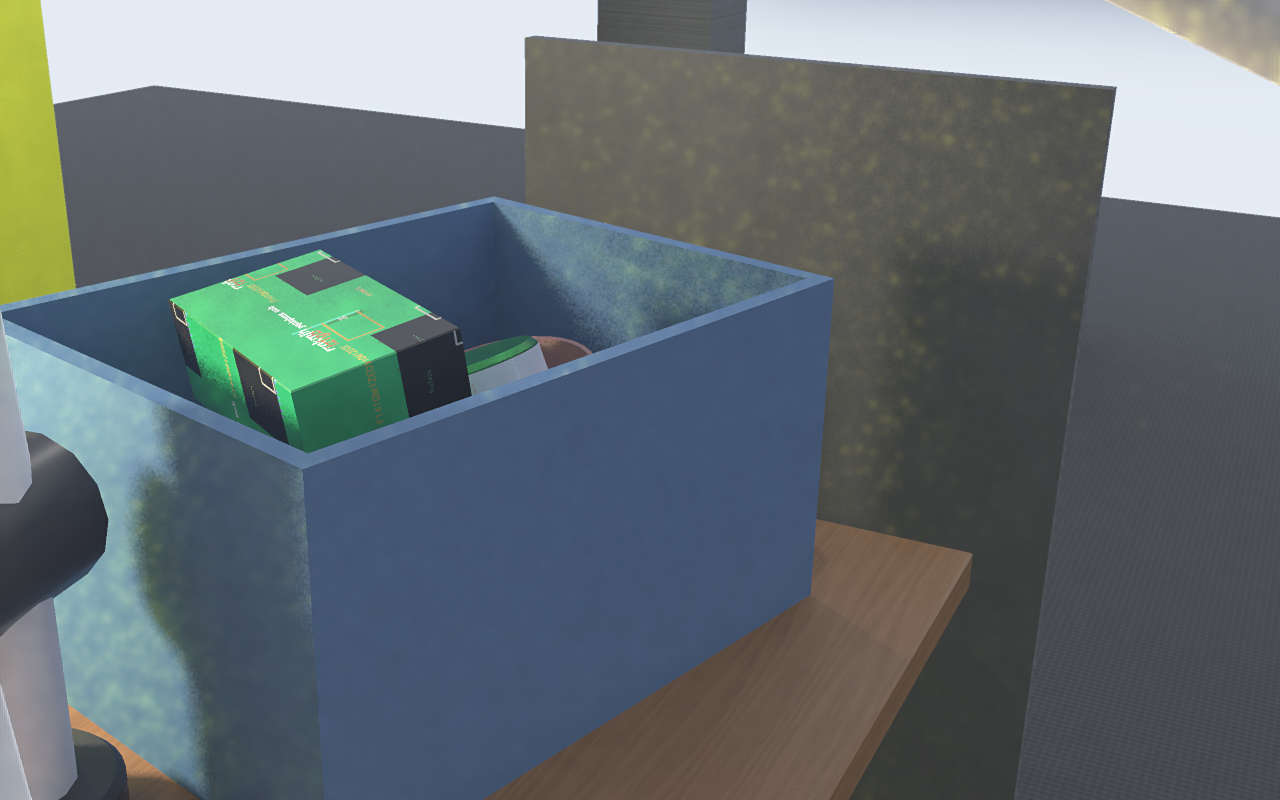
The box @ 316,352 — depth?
30 in
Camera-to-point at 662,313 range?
38 in
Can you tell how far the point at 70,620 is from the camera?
31 in
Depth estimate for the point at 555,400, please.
28 in
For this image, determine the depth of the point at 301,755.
26 in
